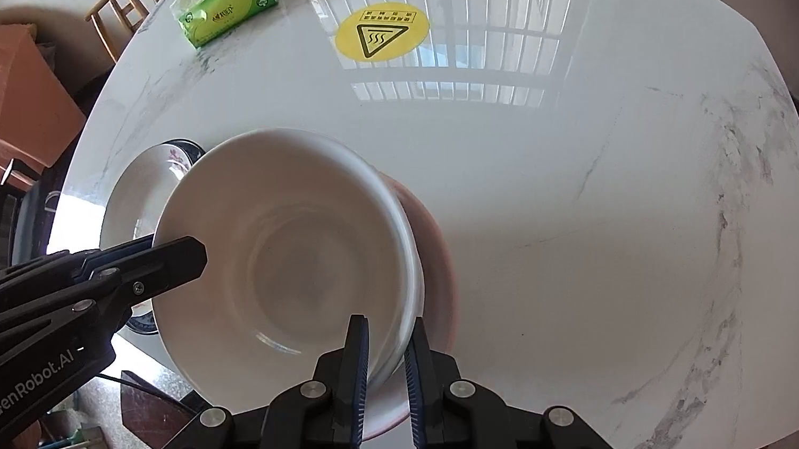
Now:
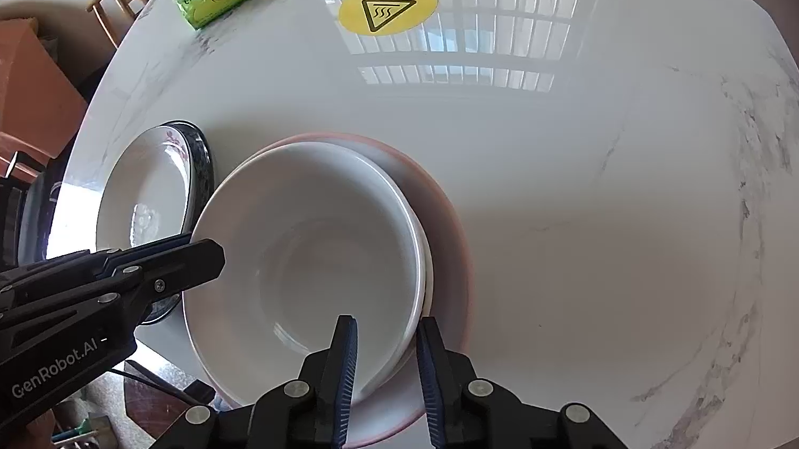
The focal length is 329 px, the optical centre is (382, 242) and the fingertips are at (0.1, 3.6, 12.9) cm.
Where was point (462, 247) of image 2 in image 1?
[445, 256]
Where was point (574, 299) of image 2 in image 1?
[558, 308]
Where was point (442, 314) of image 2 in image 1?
[430, 317]
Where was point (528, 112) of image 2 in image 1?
[516, 126]
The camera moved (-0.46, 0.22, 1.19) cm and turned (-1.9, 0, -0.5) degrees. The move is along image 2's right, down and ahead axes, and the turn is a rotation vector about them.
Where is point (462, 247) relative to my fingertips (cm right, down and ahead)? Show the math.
Same point in image 1: (445, 256)
Lens distortion: small
With the camera's turn undone = (445, 256) rotated by (1.9, 0, 0.5) degrees = (445, 246)
Disparity in x = 445 − 462 = -17 px
Pixels from centre = 445 − 382 = 63 px
Depth = (focal length × move right − pixels from centre × move ahead) ÷ disparity = (329 × (-0.46) − 63 × 1.19) ÷ (-17) = (-151.34 − 74.97) ÷ (-17) = -226.31 ÷ (-17) = 13.3 cm
Right of the camera = (x − centre x) × depth ÷ focal length = (462 − 382) × 13.3 ÷ 329 = 3.2 cm
Down from the camera = (y − centre y) × depth ÷ focal length = (247 − 242) × 13.3 ÷ 329 = 0.2 cm
From the fingertips = (right, down, depth) − fingertips = (3.2, 0.2, 13.3) − (0.1, 3.6, 12.9) = (3.1, -3.4, 0.4) cm
Would the fingertips close on that exact spot? no
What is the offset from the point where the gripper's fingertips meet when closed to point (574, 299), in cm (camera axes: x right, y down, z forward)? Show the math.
Same point in image 1: (558, 308)
Lens distortion: too large to triangulate
Estimated depth ≈ 18.4 cm
Right of the camera ≈ 12.4 cm
Down from the camera ≈ 3.7 cm
From the fingertips = (right, down, depth) − fingertips = (12.4, 3.7, 18.4) − (0.1, 3.6, 12.9) = (12.3, 0.1, 5.5) cm
Would the fingertips close on that exact spot? no
